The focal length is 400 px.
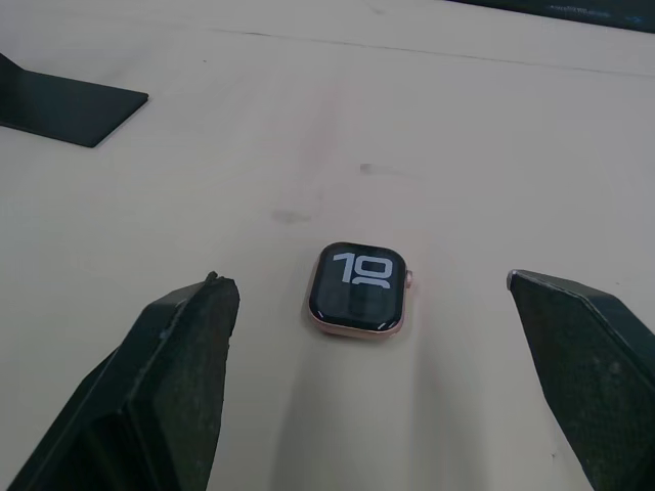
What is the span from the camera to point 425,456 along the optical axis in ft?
0.39

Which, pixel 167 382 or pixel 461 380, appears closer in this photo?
pixel 167 382

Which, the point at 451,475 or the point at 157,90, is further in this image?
the point at 157,90

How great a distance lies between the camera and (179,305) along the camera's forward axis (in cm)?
7.3

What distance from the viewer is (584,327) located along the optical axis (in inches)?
2.79

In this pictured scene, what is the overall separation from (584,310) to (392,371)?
0.08 metres

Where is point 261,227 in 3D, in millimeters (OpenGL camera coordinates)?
(-27, 6, -180)

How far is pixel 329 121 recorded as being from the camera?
23.9cm

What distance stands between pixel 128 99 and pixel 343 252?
0.603 ft

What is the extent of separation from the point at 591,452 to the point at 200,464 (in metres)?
0.07

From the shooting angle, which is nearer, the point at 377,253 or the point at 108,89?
the point at 377,253

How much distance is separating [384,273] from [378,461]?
0.06m

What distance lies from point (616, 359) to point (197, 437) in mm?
71

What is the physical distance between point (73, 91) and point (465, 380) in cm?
27.8

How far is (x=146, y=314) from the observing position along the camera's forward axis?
0.07 meters

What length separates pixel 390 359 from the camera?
0.14 m

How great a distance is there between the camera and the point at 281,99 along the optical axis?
0.26 metres

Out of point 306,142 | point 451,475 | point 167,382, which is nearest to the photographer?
point 167,382

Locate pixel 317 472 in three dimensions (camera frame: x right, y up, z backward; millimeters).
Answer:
(-1, -66, -115)

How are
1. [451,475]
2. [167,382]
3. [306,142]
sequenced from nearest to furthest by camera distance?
[167,382] < [451,475] < [306,142]

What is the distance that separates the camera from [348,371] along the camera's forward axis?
13.6cm

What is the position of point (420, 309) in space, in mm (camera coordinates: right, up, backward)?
(37, -25, -152)

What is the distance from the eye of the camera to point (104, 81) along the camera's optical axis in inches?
10.66
